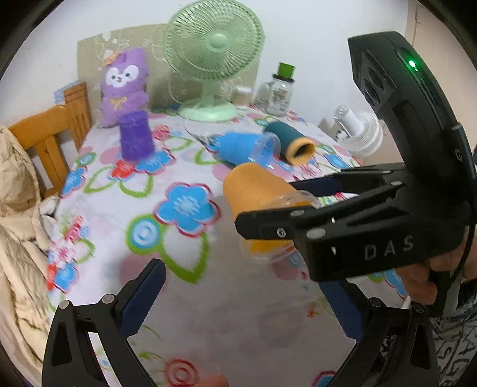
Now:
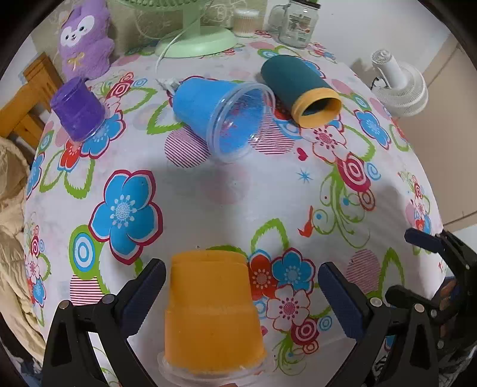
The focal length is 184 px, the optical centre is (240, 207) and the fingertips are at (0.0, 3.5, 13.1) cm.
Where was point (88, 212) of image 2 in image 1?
[151, 206]
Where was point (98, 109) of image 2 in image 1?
[152, 142]
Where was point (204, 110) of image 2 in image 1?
[247, 147]
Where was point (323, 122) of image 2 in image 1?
[305, 161]
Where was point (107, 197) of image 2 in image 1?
[171, 197]
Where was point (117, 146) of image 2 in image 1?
[173, 169]
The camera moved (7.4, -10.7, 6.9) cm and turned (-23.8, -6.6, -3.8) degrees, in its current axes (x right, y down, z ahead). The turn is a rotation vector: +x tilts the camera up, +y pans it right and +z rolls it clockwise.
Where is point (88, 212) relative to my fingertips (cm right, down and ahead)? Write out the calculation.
Same point in image 1: (151, 206)
Lens distortion: significant, but it mostly cancels in the depth
With the camera's turn undone = (151, 206) rotated by (23.8, 6.6, 3.8) degrees = (172, 121)
Shift in y = 121 − 212 = -91 px
Pixels from centre = 121 − 207 = -86 px
Depth = (focal length × move down − pixels from centre × move ahead) ÷ shift = (184 × (-10.7) − (-86) × 6.9) ÷ (-91) = (-1968.8 − (-593.4)) ÷ (-91) = -1375.4 ÷ (-91) = 15.1 cm
Right of the camera ≈ -16.7 cm
Down from the camera ≈ 0.6 cm
From the fingertips = (right, down, depth) − fingertips = (-16.7, 0.6, 15.1) − (0.0, 3.5, 13.1) = (-16.7, -2.9, 2.0) cm
If I closed now, would that point be between the fingertips? no
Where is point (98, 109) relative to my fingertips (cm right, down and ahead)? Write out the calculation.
Same point in image 1: (152, 142)
Lens distortion: too large to triangulate
Depth by eye ≈ 16.2 cm
Right of the camera ≈ -19.0 cm
Down from the camera ≈ -13.2 cm
From the fingertips = (right, down, depth) − fingertips = (-19.0, -13.2, 16.2) − (0.0, 3.5, 13.1) = (-19.0, -16.7, 3.1) cm
If I closed now, would that point be between the fingertips? no
